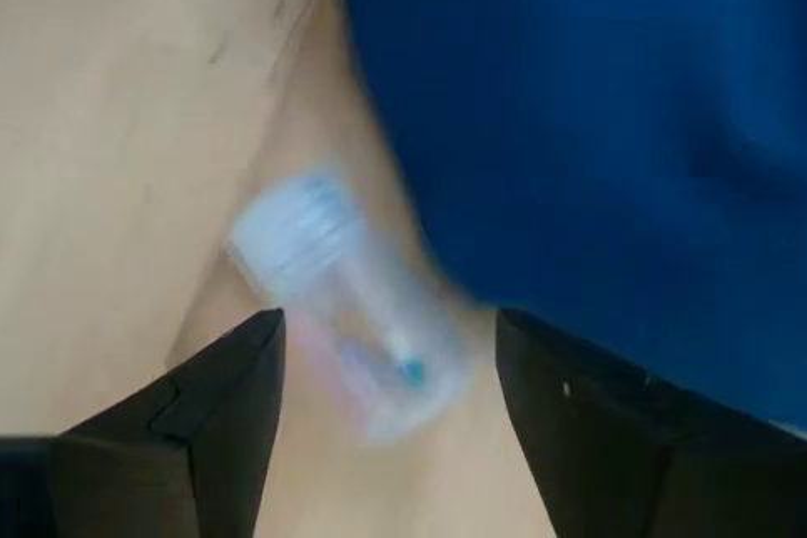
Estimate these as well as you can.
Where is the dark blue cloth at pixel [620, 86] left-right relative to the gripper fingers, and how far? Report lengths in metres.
0.042 metres to the right
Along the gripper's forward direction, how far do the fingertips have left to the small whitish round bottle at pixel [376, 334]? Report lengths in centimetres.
3.5 centimetres
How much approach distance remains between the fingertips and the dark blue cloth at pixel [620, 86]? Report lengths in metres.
0.009 metres
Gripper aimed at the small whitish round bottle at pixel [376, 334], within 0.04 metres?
yes
